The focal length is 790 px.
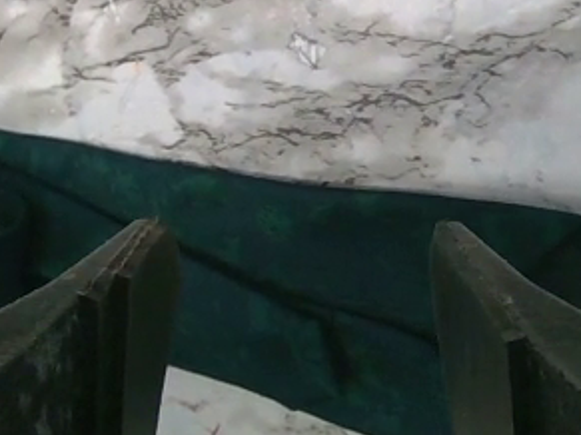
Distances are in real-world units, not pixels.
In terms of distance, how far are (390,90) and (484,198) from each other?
1.51 inches

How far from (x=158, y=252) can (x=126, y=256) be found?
0.44 inches

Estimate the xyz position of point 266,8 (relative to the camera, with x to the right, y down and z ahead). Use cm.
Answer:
(-0.7, -6.1, 22.5)

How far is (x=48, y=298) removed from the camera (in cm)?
10.7

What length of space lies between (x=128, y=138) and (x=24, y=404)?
0.191 m

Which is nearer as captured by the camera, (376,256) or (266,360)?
(376,256)

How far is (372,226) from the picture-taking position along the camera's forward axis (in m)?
0.216

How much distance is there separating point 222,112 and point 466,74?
7.9 centimetres

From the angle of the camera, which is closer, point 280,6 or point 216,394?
point 280,6

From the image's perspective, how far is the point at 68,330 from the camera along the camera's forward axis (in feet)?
0.315

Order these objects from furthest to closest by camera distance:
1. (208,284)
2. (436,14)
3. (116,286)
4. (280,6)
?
(208,284), (280,6), (436,14), (116,286)

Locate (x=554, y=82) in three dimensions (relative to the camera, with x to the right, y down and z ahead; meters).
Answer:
(0.065, -0.033, 0.187)

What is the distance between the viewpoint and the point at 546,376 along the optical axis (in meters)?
0.077

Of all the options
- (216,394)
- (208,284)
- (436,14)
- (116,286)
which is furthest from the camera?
(216,394)

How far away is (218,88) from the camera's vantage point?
0.789 feet

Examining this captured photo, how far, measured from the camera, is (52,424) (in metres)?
0.090

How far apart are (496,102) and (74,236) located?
15.5cm

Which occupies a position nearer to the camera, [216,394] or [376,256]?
[376,256]

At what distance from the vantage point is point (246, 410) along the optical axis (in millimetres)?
264

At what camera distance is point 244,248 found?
0.243 m

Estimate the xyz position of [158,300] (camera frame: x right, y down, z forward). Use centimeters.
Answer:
(-2.2, 1.4, 13.7)

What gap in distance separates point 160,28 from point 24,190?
0.274 feet

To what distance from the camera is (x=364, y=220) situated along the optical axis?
0.217 meters
